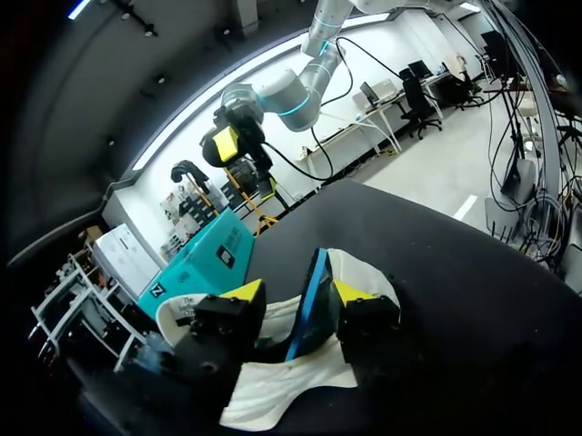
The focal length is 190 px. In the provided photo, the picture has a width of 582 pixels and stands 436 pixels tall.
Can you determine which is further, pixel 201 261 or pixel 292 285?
pixel 201 261

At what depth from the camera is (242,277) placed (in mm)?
468

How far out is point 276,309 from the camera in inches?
6.38

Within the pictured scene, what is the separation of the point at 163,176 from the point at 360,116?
12.063 feet

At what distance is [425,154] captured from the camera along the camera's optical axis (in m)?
1.96

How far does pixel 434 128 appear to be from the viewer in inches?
90.83

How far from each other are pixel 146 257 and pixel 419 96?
516.4cm

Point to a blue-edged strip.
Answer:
[311, 299]

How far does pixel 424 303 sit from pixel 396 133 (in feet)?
12.01

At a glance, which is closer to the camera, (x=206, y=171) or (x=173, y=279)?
(x=173, y=279)

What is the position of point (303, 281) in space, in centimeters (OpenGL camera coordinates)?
(1.4, -11.9, -32.5)

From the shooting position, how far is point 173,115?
7.618ft

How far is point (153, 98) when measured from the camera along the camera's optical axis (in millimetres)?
2164

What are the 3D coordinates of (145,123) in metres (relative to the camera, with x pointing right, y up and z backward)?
(-2.641, 1.612, -2.329)

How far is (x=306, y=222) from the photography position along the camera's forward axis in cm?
54.6

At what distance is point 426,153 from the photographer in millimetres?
1966

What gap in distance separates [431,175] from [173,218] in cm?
413.9
